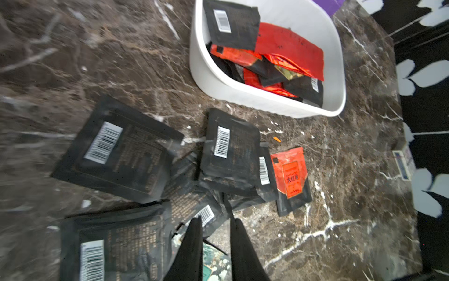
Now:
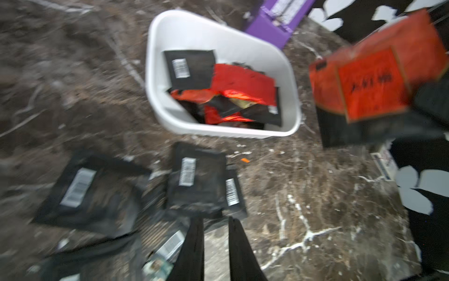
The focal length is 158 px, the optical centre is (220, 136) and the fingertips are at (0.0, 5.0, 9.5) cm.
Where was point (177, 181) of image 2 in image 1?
[212, 151]
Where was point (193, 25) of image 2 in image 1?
out of view
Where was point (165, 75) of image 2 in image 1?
[205, 25]
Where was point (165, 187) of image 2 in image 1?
[197, 155]
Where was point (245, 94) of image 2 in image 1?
[292, 62]
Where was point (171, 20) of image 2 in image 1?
out of view
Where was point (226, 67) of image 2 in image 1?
[273, 27]
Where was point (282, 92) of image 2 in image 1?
[327, 68]
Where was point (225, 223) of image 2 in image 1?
[254, 203]
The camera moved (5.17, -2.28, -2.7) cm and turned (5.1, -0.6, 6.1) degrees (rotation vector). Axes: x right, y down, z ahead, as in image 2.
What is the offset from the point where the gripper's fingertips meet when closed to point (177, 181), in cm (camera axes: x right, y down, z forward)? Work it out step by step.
Match in image 1: (212, 151)
Lens distortion: small
With the camera's turn undone = (212, 151) rotated by (-5.1, 0.6, -6.1) degrees = (216, 166)
Disparity in x = 216 - 177 = 39 px
Pixels from centre = 216 - 220 = -4 px
Depth = (focal length * move right - pixels from centre * move ahead) / disparity = (158 * 5.17 - (-4) * (-2.7)) / 39 = (816.86 - 10.8) / 39 = 806.06 / 39 = 20.7 cm
Right of the camera ~ -5.6 cm
Down from the camera ~ 5.5 cm
Offset = (right, down, depth) - fingertips = (-5.6, 5.5, 20.7) - (0.0, 5.0, 9.5) = (-5.6, 0.5, 11.2) cm
Between the fingers? no
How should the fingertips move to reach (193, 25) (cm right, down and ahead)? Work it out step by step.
Match in image 1: out of view, so can't triangulate
Estimated depth ~ 24.0 cm
Right of the camera ~ -4.0 cm
Down from the camera ~ -15.8 cm
Offset = (right, down, depth) - fingertips = (-4.0, -15.8, 24.0) - (0.0, 5.0, 9.5) = (-4.0, -20.8, 14.5) cm
Between the fingers? no
